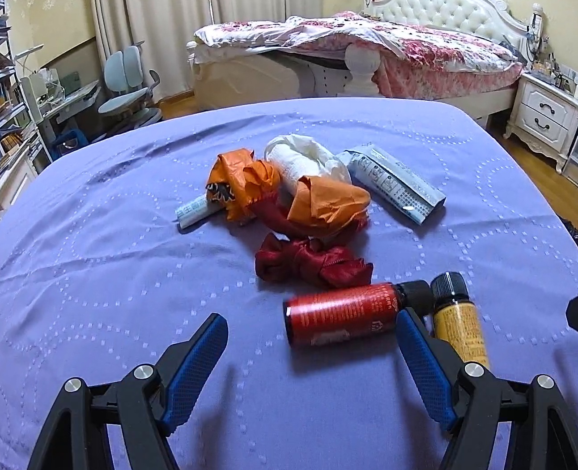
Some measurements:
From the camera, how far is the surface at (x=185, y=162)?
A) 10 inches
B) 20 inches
A) 10 inches
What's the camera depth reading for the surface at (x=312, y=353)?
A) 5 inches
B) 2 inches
A) 5 inches
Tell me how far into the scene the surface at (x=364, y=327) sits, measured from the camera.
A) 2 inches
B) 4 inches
B) 4 inches
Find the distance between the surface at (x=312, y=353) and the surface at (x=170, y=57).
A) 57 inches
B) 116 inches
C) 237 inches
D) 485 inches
B) 116 inches
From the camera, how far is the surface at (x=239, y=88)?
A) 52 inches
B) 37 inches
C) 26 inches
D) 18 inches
A) 52 inches
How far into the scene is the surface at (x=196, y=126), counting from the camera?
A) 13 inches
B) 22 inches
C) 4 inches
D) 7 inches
A) 13 inches
